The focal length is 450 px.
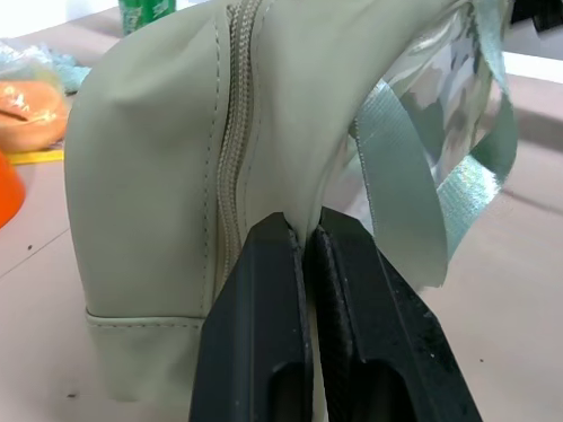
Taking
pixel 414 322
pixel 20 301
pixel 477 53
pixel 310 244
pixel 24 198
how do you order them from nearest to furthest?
pixel 414 322 → pixel 310 244 → pixel 477 53 → pixel 20 301 → pixel 24 198

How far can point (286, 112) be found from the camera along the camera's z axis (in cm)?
9.5

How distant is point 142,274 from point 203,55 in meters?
0.06

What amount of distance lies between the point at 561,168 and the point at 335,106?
1.146ft

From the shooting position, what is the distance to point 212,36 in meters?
0.10

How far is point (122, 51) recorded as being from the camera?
115 mm

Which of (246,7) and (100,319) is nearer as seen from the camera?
(246,7)

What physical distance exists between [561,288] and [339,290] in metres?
0.25

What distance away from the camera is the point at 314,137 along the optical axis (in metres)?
0.09

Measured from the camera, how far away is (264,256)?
0.07 meters

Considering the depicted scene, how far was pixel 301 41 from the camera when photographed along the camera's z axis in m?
0.10

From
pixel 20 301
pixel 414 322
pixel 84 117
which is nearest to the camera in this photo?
pixel 414 322

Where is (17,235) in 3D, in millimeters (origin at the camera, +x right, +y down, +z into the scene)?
(-175, 16, 286)

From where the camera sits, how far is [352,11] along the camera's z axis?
4.19 inches

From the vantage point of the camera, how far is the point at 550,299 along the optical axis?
0.25 m

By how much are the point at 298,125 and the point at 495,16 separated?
0.520 ft

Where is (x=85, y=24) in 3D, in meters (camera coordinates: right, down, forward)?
(-0.301, -0.288, 0.662)

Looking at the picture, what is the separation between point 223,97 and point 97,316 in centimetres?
7.7

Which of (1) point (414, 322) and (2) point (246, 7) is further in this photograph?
(2) point (246, 7)

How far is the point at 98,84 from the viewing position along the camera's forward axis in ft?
0.37

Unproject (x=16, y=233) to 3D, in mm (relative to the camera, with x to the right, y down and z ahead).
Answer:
(-177, 15, 288)

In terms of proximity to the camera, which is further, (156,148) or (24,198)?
(24,198)

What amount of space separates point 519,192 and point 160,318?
301 millimetres
